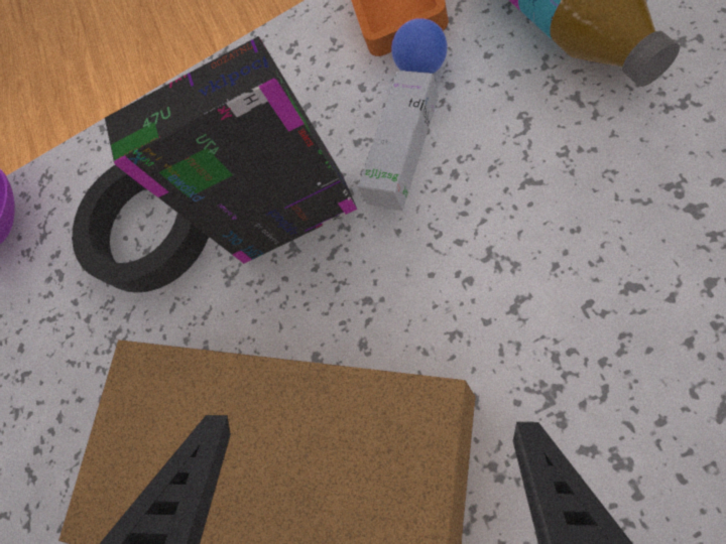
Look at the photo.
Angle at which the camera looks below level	64°
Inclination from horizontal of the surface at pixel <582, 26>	60°
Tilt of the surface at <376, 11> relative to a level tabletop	0°
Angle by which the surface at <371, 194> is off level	90°
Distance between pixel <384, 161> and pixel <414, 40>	89 millimeters
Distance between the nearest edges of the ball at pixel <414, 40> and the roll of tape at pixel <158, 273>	170 millimeters
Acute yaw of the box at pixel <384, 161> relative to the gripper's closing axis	73°
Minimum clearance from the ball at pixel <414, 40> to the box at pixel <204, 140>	84 millimeters
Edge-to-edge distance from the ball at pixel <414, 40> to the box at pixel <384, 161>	5 millimeters
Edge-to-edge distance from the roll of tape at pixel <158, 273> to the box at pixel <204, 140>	19 millimeters
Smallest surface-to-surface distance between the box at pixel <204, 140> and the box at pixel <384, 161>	8 millimeters
